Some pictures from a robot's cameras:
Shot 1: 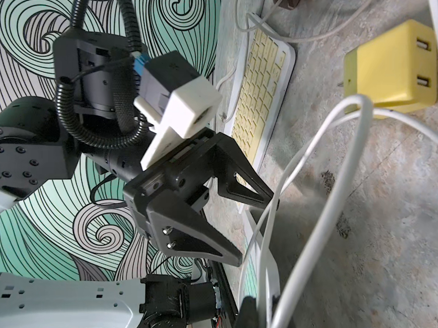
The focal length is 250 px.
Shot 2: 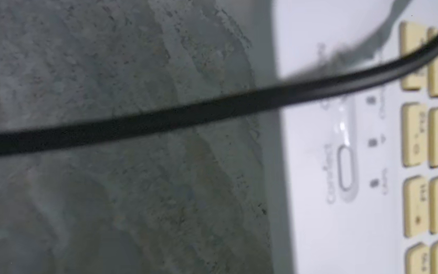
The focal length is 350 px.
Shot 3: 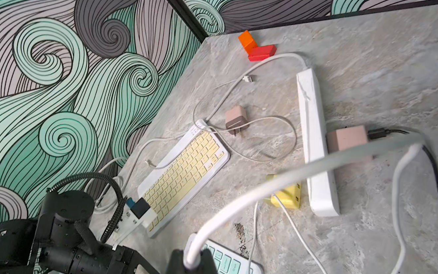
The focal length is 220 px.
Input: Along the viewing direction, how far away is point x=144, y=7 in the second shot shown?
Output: 0.183 m
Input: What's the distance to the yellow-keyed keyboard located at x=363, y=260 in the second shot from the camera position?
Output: 0.064 m
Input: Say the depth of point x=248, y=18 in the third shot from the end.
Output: 0.363 m
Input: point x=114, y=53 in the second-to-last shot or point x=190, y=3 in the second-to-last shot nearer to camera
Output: Point x=114, y=53 in the second-to-last shot
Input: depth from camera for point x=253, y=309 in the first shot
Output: 0.082 m
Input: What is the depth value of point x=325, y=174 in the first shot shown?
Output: 0.197 m
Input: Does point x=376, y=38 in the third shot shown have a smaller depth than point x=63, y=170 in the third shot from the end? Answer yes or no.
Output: No
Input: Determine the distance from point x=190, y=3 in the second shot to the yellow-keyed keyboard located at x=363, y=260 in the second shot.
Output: 0.159 m
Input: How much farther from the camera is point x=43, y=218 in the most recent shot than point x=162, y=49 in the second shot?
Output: 0.114 m
